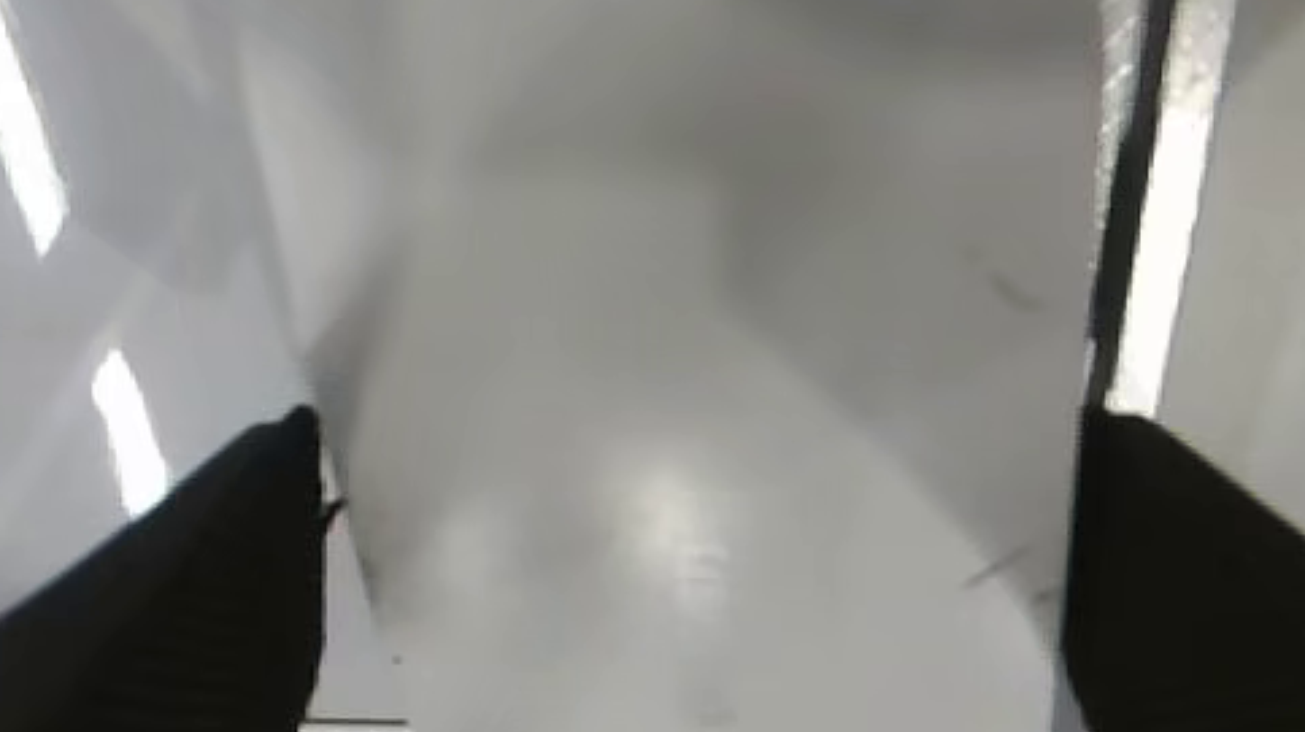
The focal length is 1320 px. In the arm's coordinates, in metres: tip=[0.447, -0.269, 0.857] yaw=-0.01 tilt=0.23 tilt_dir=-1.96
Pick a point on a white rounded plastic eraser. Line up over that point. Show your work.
White rounded plastic eraser: pixel (695, 306)
Where the gripper would land: (687, 504)
Gap right in the picture ≈ 0.001 m
Gap up in the picture ≈ 0.022 m
Picture right, in the arm's axes = (cos(yaw), sin(yaw)) = (cos(-0.01), sin(-0.01)) = (1.000, -0.010)
Picture up, in the arm's axes = (-sin(yaw), cos(yaw)) = (0.010, 1.000)
Move = gap right × picture right + gap up × picture up = 0.001 × (1.000, -0.010) + 0.022 × (0.010, 1.000) = (0.001, 0.022) m
Goal = tip + move = (0.447, -0.269) + (0.001, 0.022) = (0.448, -0.247) m
Distance to move = √(0.001² + 0.022²) = 0.022 m
Already lined up (within 0.02 m)? 0.022 ≥ 0.02, so no
